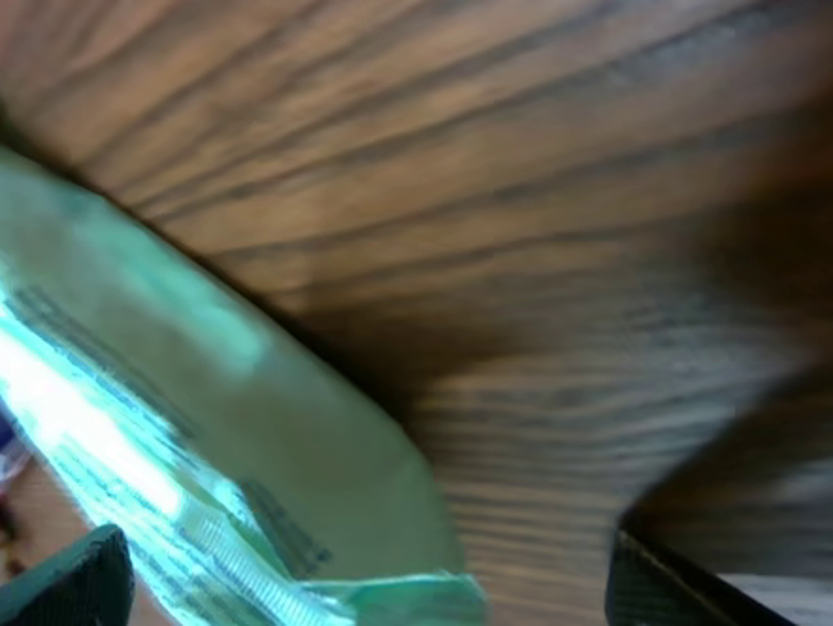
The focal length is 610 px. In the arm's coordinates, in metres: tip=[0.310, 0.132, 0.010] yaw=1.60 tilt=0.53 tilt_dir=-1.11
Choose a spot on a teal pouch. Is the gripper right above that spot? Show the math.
Teal pouch: pixel (215, 445)
Spot straight below the gripper: (366, 560)
Gap right in the picture ≈ -0.027 m
Gap up in the picture ≈ 0.014 m
Picture right, in the arm's axes = (cos(yaw), sin(yaw)) = (cos(1.60), sin(1.60)) = (-0.029, 1.000)
Picture up, in the arm's axes = (-sin(yaw), cos(yaw)) = (-1.000, -0.029)
Move = gap right × picture right + gap up × picture up = -0.027 × (-0.029, 1.000) + 0.014 × (-1.000, -0.029) = (-0.013, -0.027) m
Goal = tip + move = (0.310, 0.132) + (-0.013, -0.027) = (0.297, 0.105) m
Length of the move = √((-0.013)² + (-0.027)²) = 0.030 m
Lined up (within 0.02 m)? 0.030 ≥ 0.02, so no
